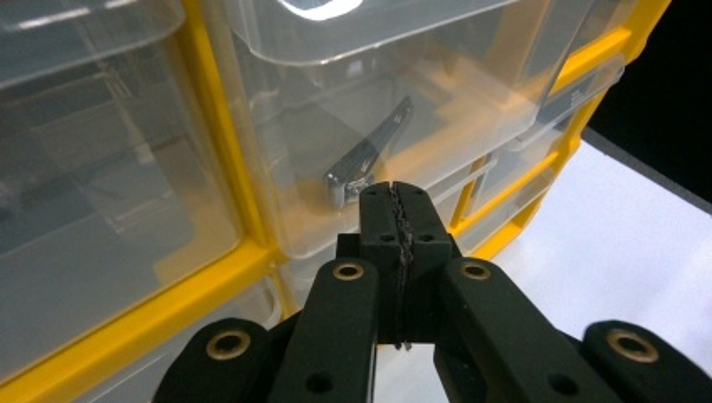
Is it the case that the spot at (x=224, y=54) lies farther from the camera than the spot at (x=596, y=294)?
No.
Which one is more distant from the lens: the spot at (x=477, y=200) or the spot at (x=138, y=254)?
The spot at (x=477, y=200).
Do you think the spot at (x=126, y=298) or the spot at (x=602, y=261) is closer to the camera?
The spot at (x=126, y=298).
